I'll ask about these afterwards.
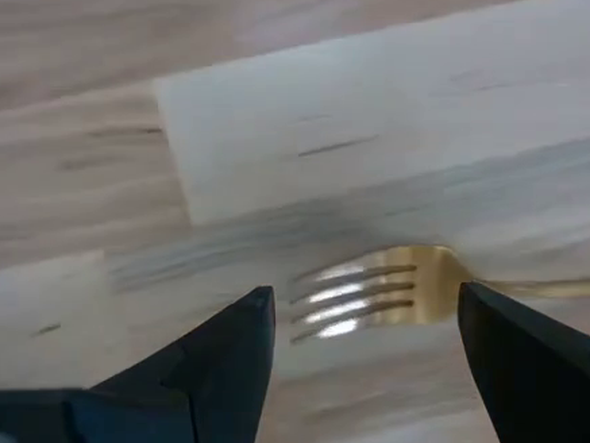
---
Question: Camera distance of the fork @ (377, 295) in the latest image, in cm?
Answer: 13.8

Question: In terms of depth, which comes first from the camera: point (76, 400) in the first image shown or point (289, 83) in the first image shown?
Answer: point (76, 400) in the first image shown

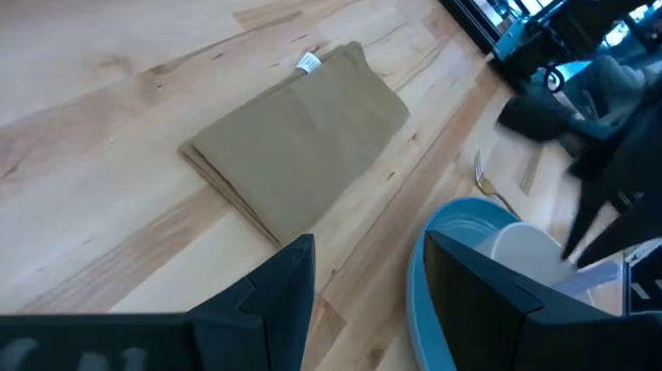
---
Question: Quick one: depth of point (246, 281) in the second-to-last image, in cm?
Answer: 13.7

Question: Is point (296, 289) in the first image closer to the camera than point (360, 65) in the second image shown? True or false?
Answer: true

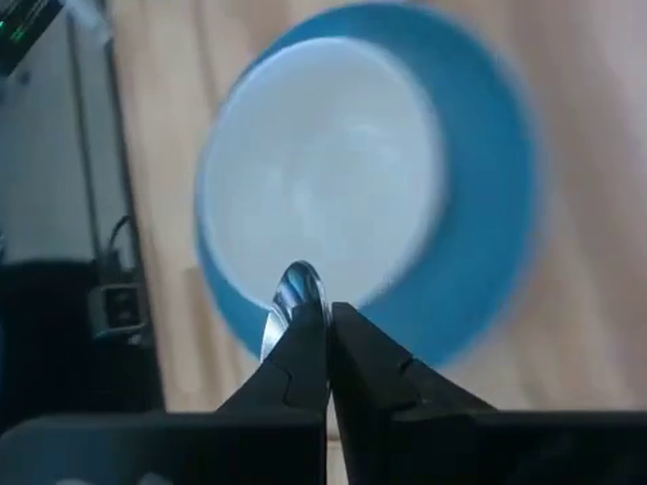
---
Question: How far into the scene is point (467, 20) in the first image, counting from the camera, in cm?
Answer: 12.1

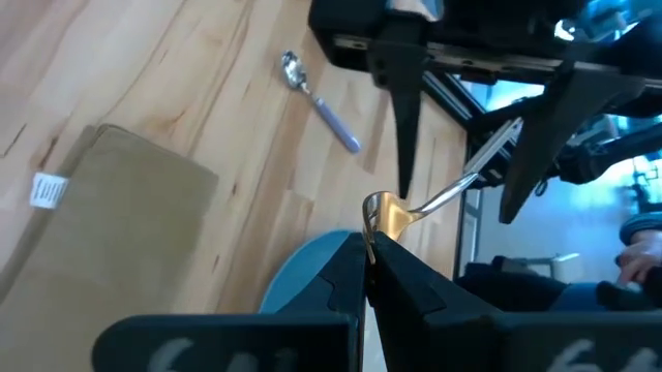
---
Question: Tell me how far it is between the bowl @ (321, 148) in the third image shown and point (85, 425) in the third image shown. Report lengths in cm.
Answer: 25.0

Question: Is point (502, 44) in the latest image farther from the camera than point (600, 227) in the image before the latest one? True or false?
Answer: false

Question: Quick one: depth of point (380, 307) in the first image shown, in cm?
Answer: 13.8

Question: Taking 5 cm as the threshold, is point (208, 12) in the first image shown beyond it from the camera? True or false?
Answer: true

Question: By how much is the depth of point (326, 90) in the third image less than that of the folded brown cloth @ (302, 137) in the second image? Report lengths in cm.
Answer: 7.0

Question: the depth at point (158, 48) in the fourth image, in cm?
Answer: 32.9

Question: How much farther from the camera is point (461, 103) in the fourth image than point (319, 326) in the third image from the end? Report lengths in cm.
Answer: 40.6

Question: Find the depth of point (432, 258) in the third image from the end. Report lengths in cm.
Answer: 9.7

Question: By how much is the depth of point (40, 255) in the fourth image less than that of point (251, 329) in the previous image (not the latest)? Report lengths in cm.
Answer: 8.2

